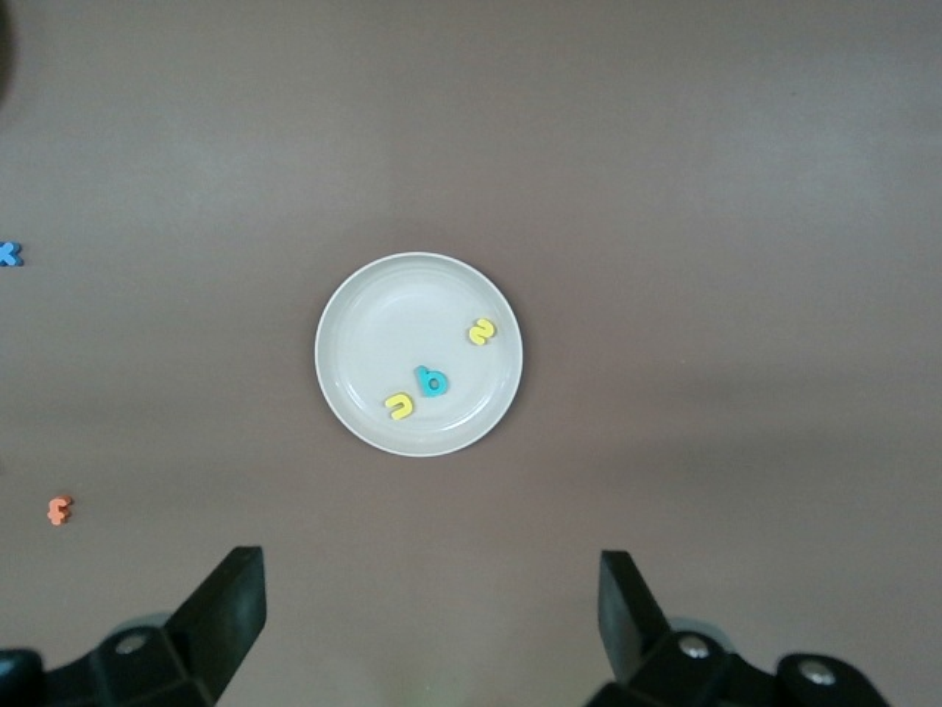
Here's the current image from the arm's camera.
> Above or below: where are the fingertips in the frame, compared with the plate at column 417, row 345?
below
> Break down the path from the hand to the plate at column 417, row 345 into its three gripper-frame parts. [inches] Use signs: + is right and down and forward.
-1.6, -0.9, 15.9
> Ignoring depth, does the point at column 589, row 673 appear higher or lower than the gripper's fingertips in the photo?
lower
